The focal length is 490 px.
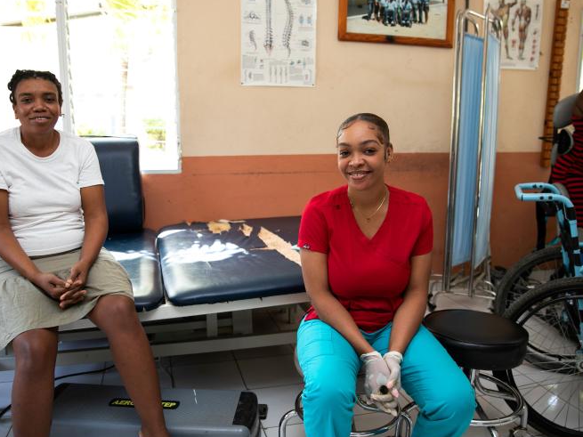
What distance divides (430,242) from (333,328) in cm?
42

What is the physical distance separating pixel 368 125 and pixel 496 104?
6.97 feet

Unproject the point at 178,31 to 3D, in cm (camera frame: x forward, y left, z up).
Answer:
(310, 72, 119)

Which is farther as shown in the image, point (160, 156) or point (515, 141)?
point (515, 141)

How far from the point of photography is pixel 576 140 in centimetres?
256

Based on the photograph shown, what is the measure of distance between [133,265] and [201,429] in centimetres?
86

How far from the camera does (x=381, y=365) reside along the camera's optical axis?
1407 millimetres

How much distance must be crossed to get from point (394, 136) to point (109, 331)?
2652mm

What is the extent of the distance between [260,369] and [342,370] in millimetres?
1095

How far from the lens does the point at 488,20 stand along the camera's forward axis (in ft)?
9.40

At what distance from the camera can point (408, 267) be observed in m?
1.60

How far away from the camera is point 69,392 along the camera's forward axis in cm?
185

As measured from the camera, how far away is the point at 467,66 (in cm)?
294

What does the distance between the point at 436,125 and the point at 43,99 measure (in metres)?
2.86

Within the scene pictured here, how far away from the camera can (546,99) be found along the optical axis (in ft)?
13.0

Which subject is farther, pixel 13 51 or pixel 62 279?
pixel 13 51

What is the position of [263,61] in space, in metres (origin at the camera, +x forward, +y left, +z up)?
(3.27, 0.19, 1.04)

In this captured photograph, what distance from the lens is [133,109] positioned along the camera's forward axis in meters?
3.20

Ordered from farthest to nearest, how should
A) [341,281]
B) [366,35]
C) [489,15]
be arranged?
[366,35], [489,15], [341,281]

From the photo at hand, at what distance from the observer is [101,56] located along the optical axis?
3.08m

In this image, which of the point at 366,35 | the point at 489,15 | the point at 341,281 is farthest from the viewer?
the point at 366,35

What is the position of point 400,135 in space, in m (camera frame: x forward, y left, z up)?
(3.70, -0.80, 0.61)
